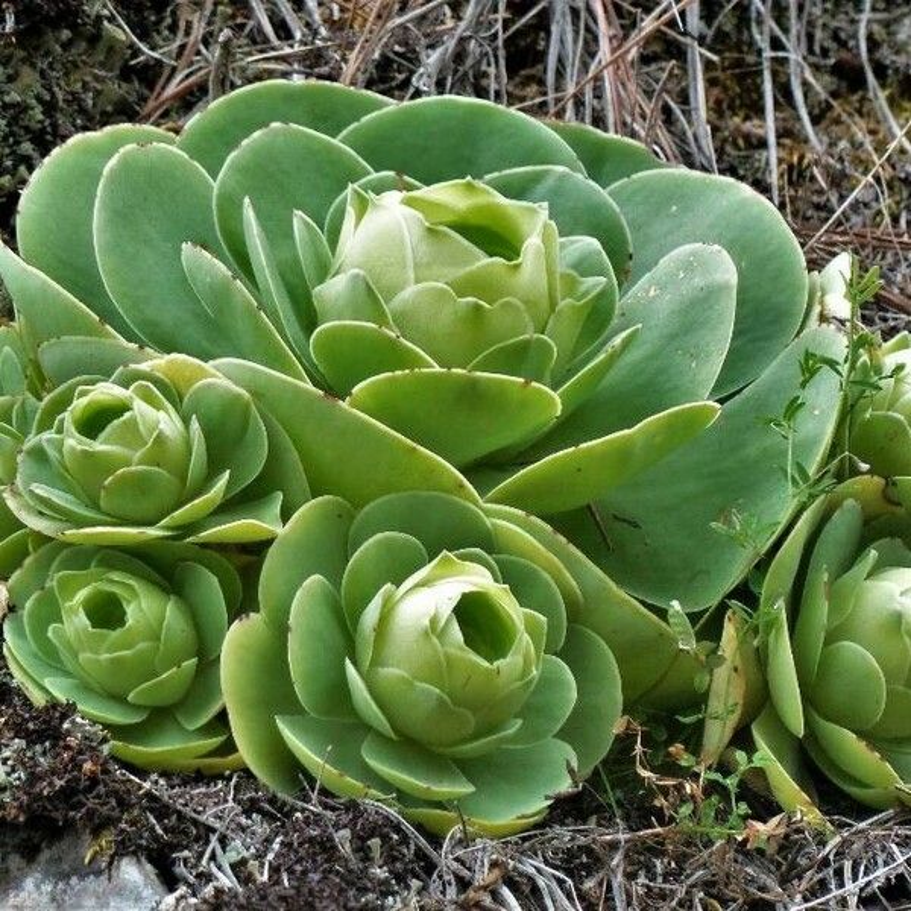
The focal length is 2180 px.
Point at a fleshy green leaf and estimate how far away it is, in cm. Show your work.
Pixel: (714, 491)
Edges: (617, 582), (841, 354)
Span in pixels = sqrt((841 - 617)^2 + (582 - 354)^2) = 320 px
True span ≈ 11.5 cm
Depth = focal length * true span / span in pixels = 2180 * 11.5 / 320 = 78.3 cm
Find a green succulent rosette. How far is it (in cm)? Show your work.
Pixel: (419, 664)
Edges: (237, 621), (617, 718)
Span in pixels = sqrt((617 - 237)^2 + (718 - 621)^2) = 392 px
True span ≈ 12.6 cm
Depth = focal length * true span / span in pixels = 2180 * 12.6 / 392 = 70.1 cm
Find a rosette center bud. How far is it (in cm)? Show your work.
Pixel: (448, 652)
Edges: (374, 598), (521, 705)
Span in pixels = sqrt((521 - 374)^2 + (705 - 598)^2) = 182 px
True span ≈ 5.7 cm
Depth = focal length * true span / span in pixels = 2180 * 5.7 / 182 = 68.3 cm
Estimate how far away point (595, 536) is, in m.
0.786
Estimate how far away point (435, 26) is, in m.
1.046
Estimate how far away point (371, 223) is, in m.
0.752
